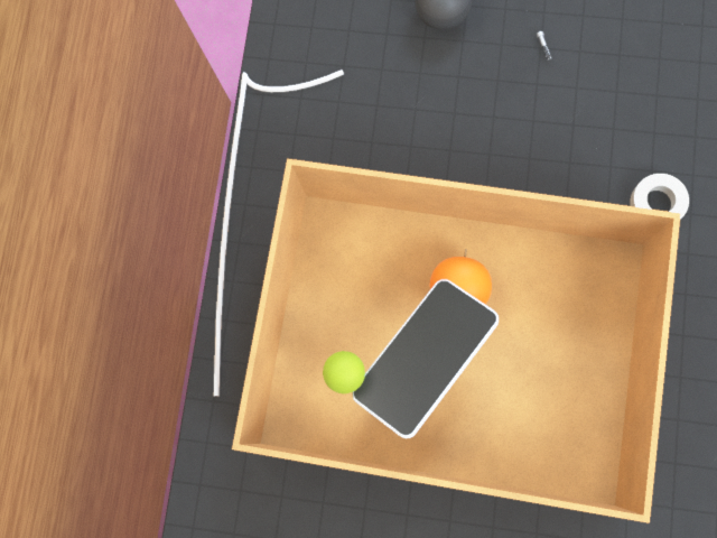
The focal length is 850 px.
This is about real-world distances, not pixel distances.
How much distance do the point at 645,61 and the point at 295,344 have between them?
52.9cm

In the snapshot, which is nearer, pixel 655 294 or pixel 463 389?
pixel 655 294

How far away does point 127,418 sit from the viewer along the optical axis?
4.353 feet

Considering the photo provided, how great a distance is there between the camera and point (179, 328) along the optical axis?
1.550 meters

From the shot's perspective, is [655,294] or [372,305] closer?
[655,294]

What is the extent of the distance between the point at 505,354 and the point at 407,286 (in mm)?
134

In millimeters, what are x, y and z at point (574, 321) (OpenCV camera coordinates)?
(240, 58, 946)

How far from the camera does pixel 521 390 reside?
93.5 centimetres

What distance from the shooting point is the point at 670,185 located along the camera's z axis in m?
0.952

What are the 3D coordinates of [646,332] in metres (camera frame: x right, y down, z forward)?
(0.299, 0.066, 0.880)

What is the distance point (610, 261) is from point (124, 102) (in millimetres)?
679

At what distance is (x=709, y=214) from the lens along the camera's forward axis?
3.154ft

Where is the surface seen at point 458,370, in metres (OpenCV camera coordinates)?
(0.101, 0.102, 0.855)

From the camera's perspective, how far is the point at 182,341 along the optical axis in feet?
5.163

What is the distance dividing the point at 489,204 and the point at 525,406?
0.739 ft

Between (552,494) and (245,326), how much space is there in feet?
1.264

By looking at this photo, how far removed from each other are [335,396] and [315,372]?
0.035m

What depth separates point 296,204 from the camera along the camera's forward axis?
94.0cm

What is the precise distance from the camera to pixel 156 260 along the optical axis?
1377 mm

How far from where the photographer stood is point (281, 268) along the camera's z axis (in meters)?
0.911
